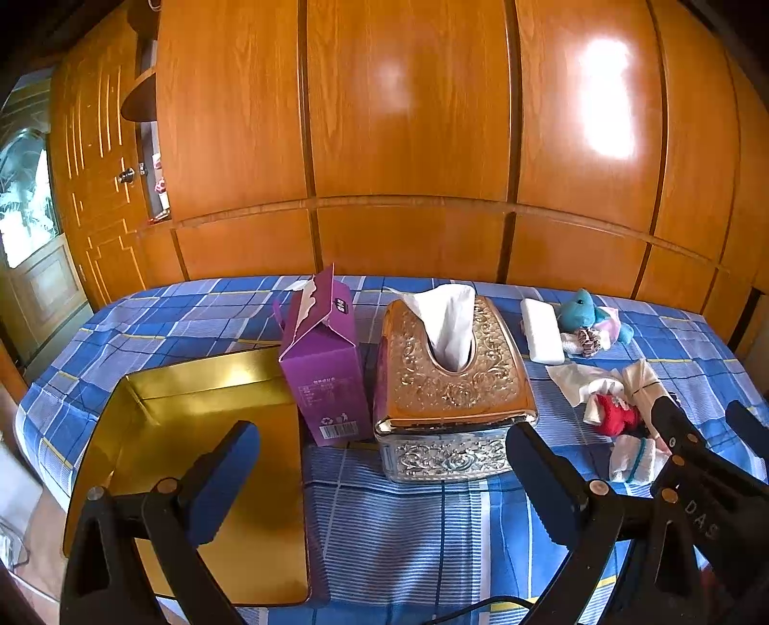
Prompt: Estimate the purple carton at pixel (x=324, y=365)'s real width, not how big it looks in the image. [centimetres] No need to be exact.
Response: ~6 centimetres

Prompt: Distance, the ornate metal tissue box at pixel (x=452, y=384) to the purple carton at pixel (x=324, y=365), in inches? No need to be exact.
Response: ~4 inches

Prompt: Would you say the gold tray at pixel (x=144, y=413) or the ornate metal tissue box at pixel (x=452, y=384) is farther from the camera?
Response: the gold tray

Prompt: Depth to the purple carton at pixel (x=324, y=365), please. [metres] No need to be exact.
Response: ~0.22 metres

